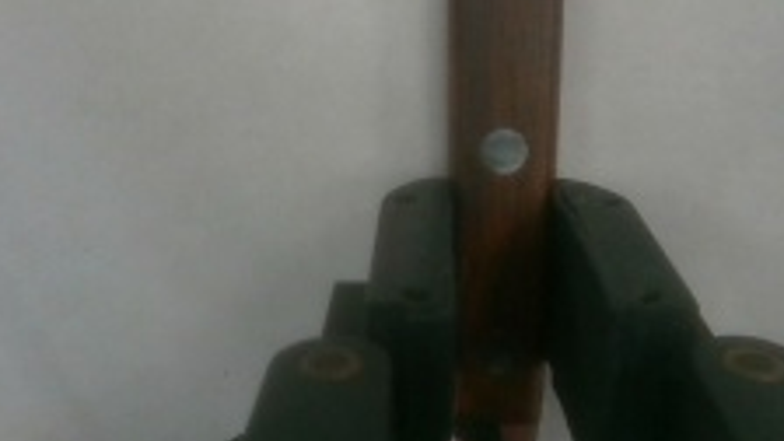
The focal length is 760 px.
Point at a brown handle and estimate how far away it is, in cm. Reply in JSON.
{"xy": [491, 22], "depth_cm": 8.4}
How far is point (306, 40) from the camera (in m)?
0.107
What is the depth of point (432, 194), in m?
0.096
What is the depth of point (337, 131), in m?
0.109
